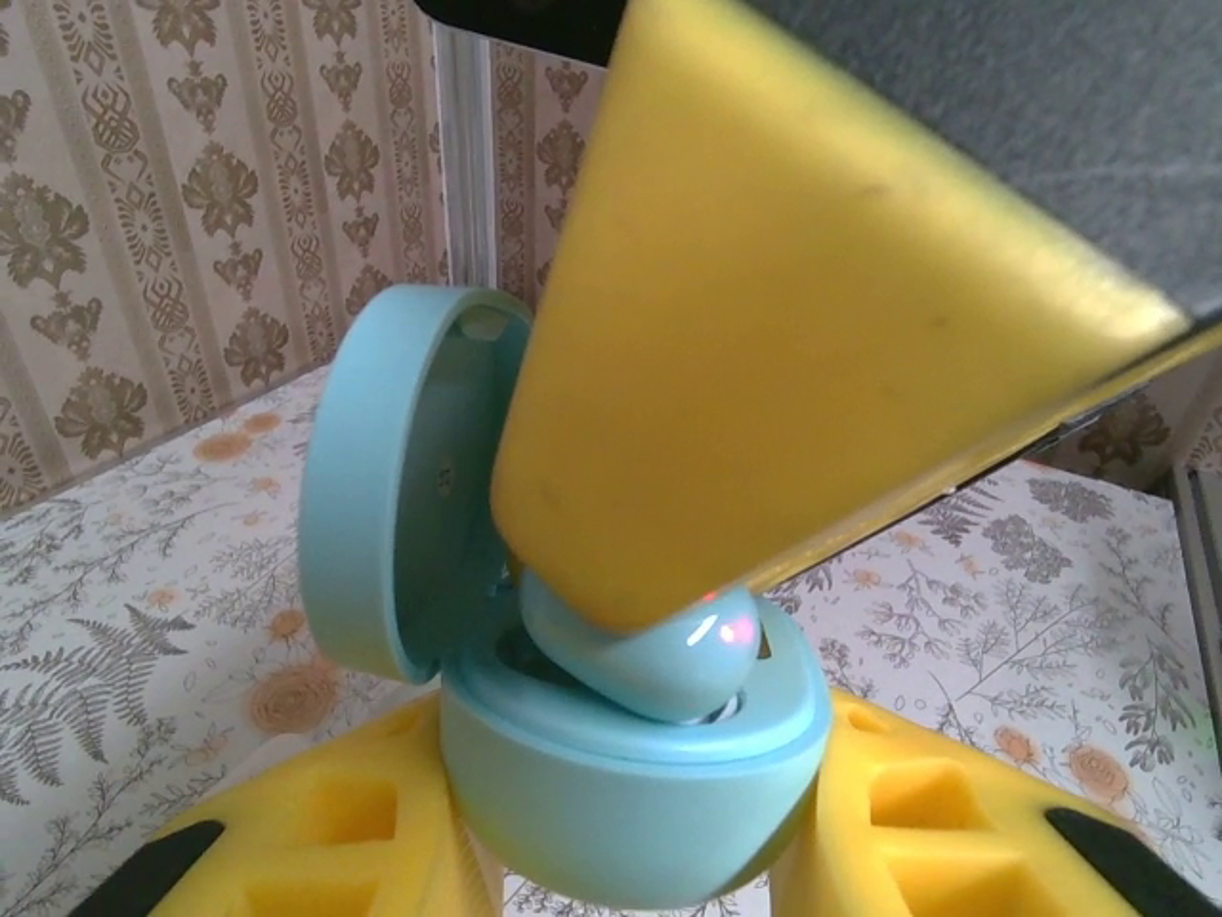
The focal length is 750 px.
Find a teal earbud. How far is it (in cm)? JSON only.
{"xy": [659, 660], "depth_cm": 5.7}
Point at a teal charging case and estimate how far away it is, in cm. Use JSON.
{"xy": [631, 784], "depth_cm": 5.7}
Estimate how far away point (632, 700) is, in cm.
6.0
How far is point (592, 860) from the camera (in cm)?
6.0
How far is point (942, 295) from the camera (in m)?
0.037
